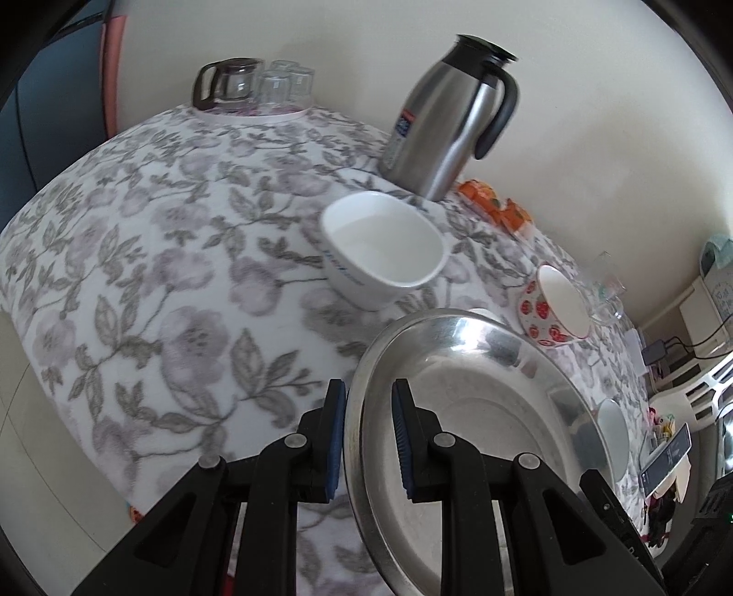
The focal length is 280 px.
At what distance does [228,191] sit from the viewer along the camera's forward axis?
28.5cm

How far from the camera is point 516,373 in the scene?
0.669 feet

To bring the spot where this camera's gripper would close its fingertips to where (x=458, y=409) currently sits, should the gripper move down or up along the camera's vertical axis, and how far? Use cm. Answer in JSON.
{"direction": "down", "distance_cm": 2.8}

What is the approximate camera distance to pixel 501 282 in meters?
0.36

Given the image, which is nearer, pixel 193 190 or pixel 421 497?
pixel 421 497

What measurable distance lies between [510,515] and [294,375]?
0.18 meters

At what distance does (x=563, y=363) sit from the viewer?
1.059 feet

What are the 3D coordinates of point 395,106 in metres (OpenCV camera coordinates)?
(0.065, -0.449, 0.481)

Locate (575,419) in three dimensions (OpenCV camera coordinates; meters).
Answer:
(0.182, 0.090, 0.182)

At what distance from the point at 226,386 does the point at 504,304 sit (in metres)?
0.33

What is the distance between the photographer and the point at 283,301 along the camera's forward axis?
0.786 feet

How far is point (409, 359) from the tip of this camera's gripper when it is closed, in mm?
47

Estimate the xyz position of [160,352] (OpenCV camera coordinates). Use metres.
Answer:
(-0.163, 0.030, 0.180)

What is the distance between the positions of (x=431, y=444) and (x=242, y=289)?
8.27 inches

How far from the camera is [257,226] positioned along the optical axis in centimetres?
27.3

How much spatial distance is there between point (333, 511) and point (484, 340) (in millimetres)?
167

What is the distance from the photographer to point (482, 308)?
317 mm

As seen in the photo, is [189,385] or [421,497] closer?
[421,497]

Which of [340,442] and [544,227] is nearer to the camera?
[340,442]

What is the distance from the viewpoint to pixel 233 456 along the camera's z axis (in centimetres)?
16.4

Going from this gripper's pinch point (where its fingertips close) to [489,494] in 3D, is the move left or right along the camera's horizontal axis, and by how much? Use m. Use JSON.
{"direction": "right", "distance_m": 0.032}

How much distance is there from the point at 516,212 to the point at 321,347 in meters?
0.41

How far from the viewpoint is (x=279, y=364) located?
0.21 metres

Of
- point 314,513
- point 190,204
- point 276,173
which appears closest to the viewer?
point 314,513

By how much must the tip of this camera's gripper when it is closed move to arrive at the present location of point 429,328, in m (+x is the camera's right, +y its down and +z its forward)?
(0.041, -0.027, 0.046)

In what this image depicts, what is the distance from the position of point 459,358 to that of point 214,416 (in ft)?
0.60

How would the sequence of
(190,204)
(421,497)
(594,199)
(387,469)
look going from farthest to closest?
(594,199) > (190,204) > (387,469) > (421,497)
